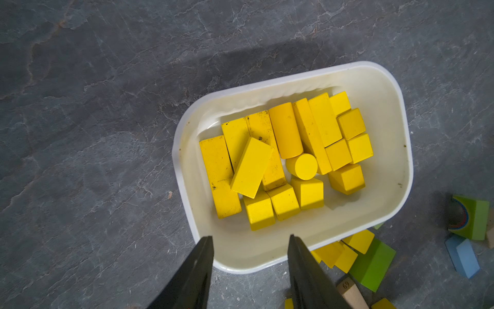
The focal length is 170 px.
Question: Estimate how much forward motion is left before the fingertips draw level with the white plastic tub at <387, 112>.
Answer: 13.4 cm in the pointing direction.

Question: For alignment with the white plastic tub at <387, 112>, how much vertical motion in the tool frame does the gripper need?
Answer: Estimate: 3.5 cm up.

Question: How far should I advance the hand so its fingertips are level with the yellow blocks at <302, 166>?
Answer: The yellow blocks at <302, 166>: 11.3 cm.

Question: Where is the yellow blocks at <302, 166> left-right relative to the gripper fingers, and how far?
Answer: It's 6.4 cm right.

